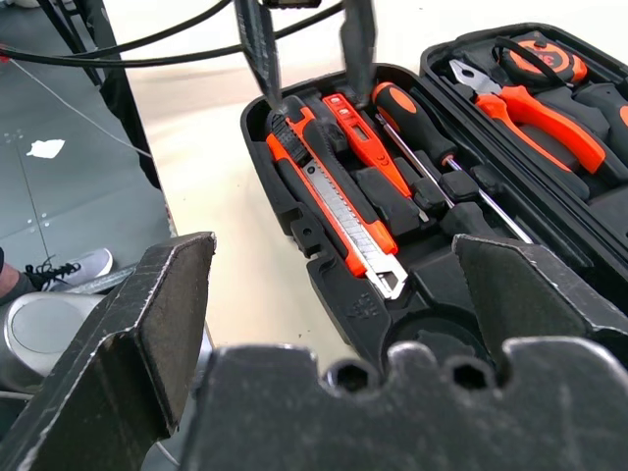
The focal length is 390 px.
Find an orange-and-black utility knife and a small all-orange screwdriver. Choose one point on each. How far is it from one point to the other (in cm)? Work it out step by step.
Orange-and-black utility knife: pixel (339, 200), depth ≈ 23.0 cm
Small all-orange screwdriver: pixel (361, 140), depth ≈ 26.0 cm
Difference in the image plane ≈ 4.6 cm
Depth difference = 26.0 − 23.0 = 3.0 cm
Straight-line distance = √(difference in the image plane² + depth difference²) = √(4.6² + 3.0²) = 5.5 cm
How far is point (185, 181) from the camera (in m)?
0.268
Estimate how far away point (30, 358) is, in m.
0.313
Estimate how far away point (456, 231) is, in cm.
22.0
